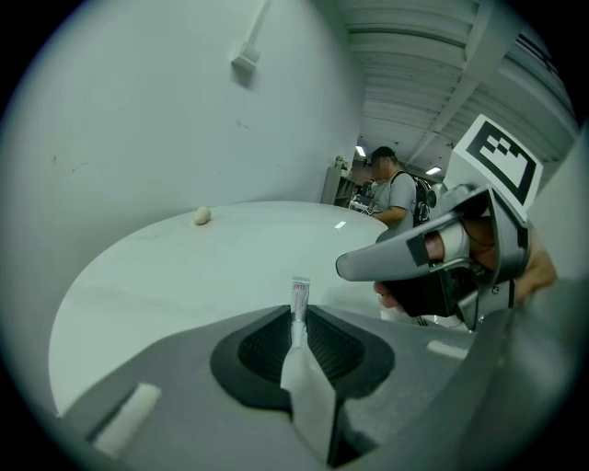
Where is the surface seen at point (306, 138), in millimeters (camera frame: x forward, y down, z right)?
(770, -631, 73)

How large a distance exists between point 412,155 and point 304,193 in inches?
172.24

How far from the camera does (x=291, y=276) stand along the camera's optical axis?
224mm

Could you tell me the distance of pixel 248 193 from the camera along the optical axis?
0.58 metres

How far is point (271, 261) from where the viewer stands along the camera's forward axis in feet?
0.82

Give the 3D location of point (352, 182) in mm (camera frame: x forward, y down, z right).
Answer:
(1632, -705, 735)

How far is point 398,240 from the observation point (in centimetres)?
8.5

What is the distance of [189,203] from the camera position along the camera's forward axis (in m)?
0.39

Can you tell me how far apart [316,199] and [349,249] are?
92.2 centimetres

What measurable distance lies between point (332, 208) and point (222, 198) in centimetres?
60.2

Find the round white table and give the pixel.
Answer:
[166, 285]

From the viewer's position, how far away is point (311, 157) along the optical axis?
0.89 meters

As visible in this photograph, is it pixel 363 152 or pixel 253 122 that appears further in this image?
pixel 363 152

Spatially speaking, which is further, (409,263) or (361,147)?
(361,147)

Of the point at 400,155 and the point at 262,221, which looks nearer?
the point at 262,221

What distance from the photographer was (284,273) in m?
0.23

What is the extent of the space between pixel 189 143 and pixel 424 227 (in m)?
0.55

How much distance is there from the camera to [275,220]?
1.467 ft
